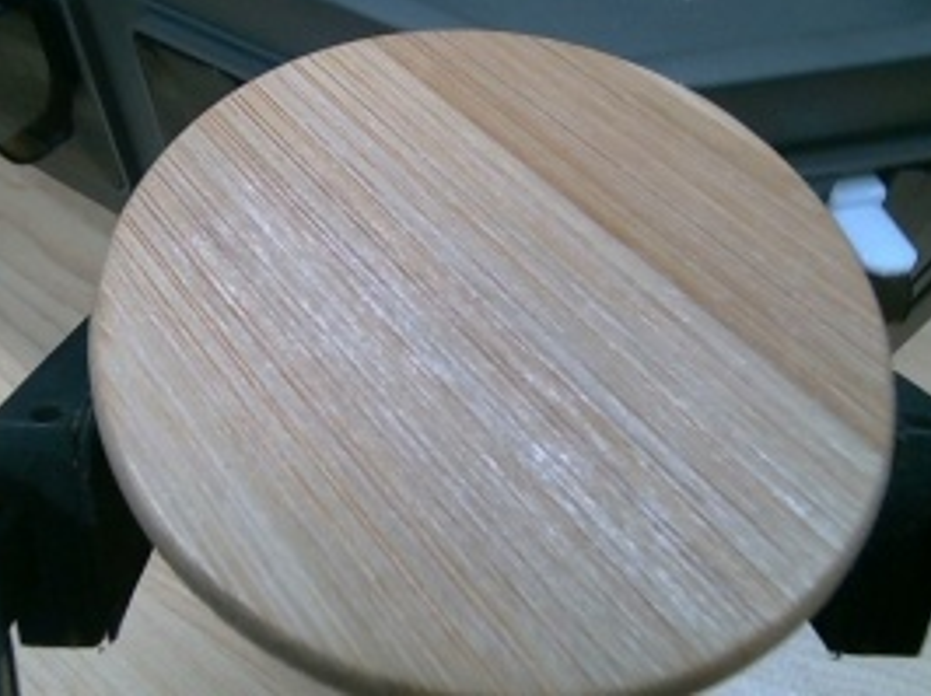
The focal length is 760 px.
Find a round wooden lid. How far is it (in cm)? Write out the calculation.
Position in the image: (491, 358)
Edges: (92, 363), (890, 363)
Size in the image = 890 - 92 = 798 px
True size ~ 7.2 cm
Distance = focal length * true size / size in the image = 760 * 7.2 / 798 = 6.9 cm
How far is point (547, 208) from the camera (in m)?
0.08
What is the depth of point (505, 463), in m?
0.06
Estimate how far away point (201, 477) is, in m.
0.06
